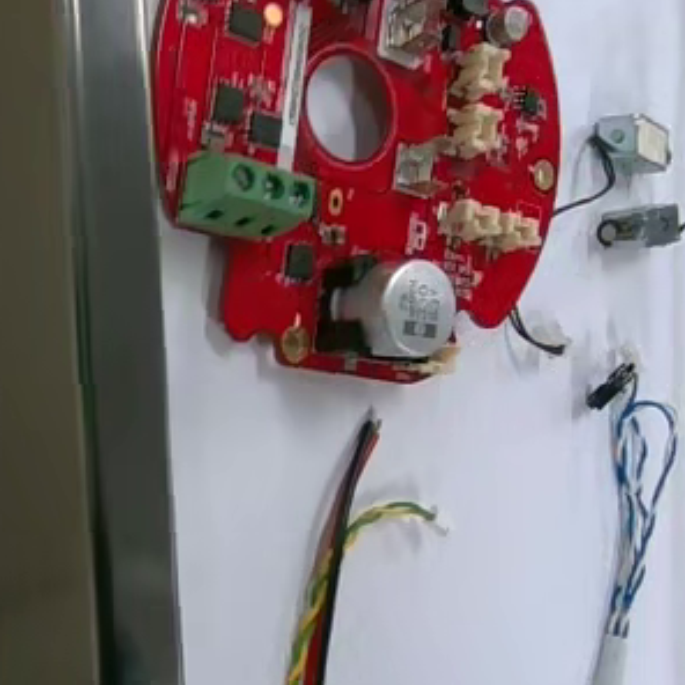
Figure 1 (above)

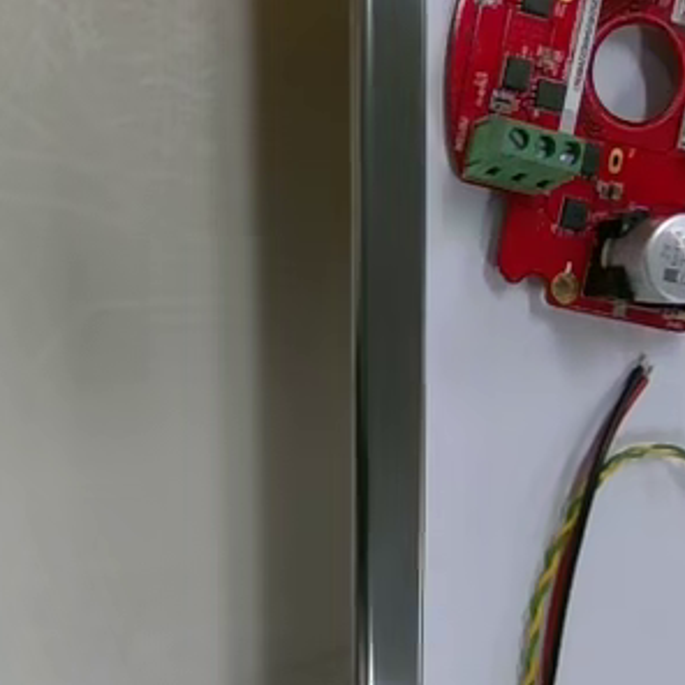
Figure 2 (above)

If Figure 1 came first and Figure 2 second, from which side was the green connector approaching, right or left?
left
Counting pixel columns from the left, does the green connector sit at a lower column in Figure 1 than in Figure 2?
yes
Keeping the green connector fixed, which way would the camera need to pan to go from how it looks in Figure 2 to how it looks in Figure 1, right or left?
right
